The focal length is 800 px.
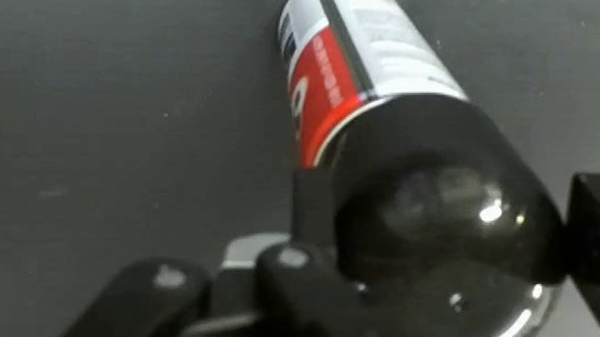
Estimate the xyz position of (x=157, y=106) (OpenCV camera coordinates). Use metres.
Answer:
(-0.062, -0.027, 0.350)

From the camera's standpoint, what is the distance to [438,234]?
160mm

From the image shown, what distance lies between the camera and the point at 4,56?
0.33 meters

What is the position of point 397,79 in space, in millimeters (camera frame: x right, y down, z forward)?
(26, -24, 209)

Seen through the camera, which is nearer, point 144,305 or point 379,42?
point 144,305

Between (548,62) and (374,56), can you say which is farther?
(548,62)

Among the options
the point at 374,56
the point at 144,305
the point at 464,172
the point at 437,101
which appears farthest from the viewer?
the point at 374,56

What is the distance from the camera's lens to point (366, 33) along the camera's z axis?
0.809 feet

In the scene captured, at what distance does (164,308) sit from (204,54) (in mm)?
242

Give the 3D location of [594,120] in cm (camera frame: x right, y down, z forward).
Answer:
(13.8, -2.3, 37.2)

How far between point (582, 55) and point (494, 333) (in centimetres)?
22.8

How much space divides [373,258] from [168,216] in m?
0.23

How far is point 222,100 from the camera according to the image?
0.35 m

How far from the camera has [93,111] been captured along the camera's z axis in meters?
0.35

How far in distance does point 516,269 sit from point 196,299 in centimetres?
7.5

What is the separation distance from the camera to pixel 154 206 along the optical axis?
372 mm

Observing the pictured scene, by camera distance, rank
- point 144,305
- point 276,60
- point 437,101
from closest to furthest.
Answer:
1. point 144,305
2. point 437,101
3. point 276,60

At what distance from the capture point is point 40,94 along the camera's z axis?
1.127 ft

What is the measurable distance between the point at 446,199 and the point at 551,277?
1.09 inches

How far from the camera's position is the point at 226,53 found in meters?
0.34

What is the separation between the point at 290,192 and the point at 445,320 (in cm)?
21.6

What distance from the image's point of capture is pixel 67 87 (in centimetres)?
34.3

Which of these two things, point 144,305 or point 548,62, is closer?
point 144,305
